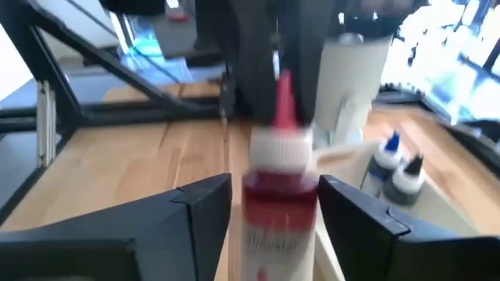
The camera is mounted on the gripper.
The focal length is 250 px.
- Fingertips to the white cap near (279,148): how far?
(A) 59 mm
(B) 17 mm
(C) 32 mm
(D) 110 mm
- B
